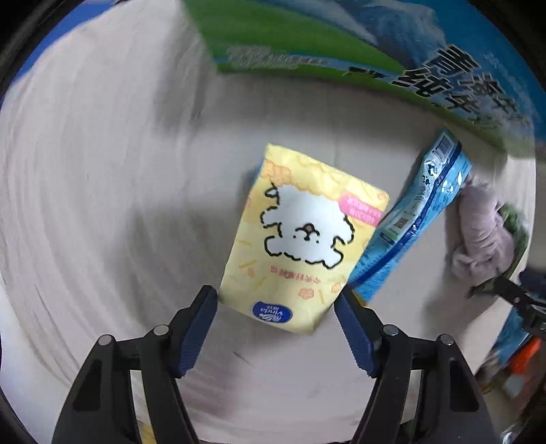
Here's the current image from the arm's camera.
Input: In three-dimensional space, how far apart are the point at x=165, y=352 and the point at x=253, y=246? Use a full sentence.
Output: The real-world distance between the point at x=165, y=352 and the point at x=253, y=246 is approximately 5.6 cm.
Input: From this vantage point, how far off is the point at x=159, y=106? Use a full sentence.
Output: The estimated depth of the point at x=159, y=106 from the camera is 8.9 cm.
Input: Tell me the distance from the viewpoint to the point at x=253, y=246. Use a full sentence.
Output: The camera's distance to the point at x=253, y=246 comes out to 8.8 cm.
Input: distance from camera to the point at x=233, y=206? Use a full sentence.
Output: The camera sees the point at x=233, y=206 at a depth of 10.3 cm.
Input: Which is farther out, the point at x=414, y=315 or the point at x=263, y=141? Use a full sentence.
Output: Out of the point at x=414, y=315 and the point at x=263, y=141, the one further from the camera is the point at x=414, y=315.
